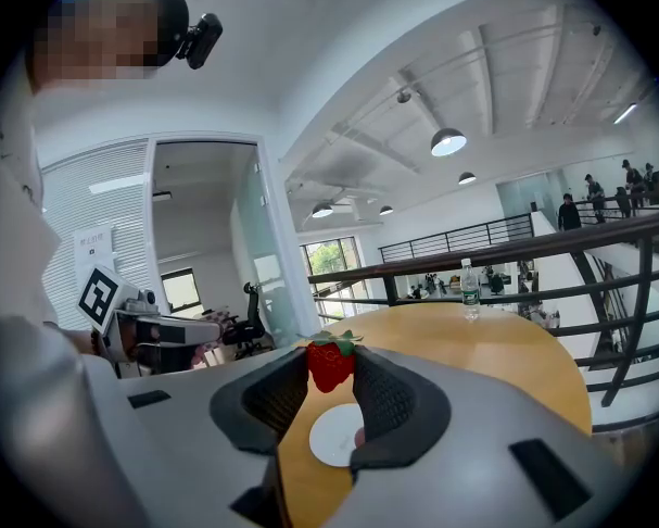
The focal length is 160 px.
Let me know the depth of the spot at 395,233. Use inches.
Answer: 259.4 inches.
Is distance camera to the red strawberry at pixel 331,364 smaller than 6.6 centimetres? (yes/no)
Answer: No.
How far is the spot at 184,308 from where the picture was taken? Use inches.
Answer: 121.9 inches.
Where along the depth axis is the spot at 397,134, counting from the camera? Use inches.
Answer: 126.7 inches.
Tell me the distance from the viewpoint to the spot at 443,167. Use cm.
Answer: 445.4 centimetres.
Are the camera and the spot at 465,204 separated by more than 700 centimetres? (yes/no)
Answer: No.
